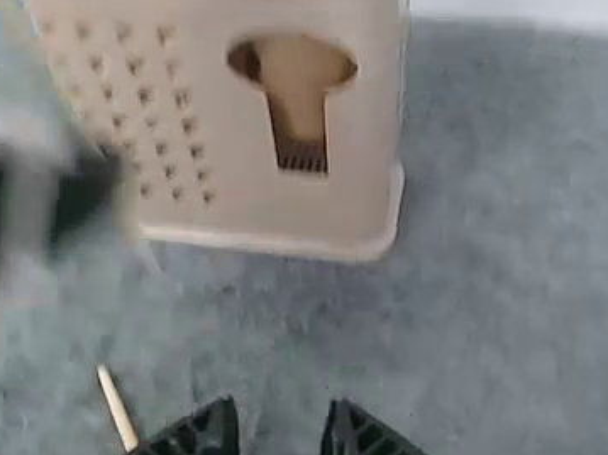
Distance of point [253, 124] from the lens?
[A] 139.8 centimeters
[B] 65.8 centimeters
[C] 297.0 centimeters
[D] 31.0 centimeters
D
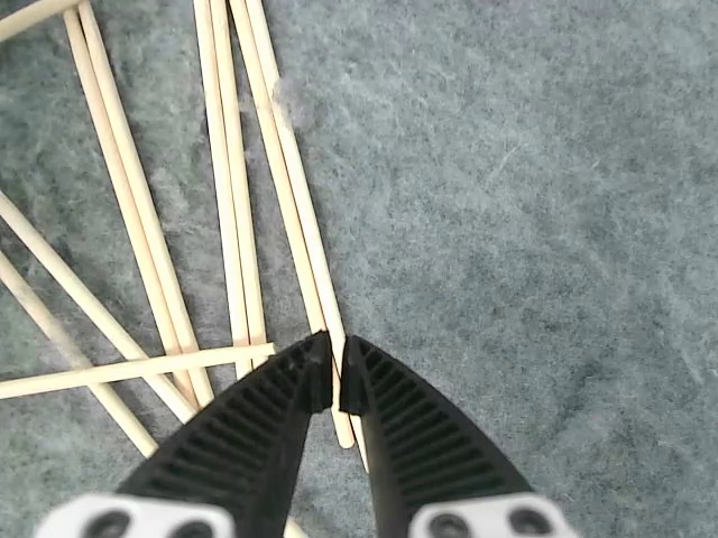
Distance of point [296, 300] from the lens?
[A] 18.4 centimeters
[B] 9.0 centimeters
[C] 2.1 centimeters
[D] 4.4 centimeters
A
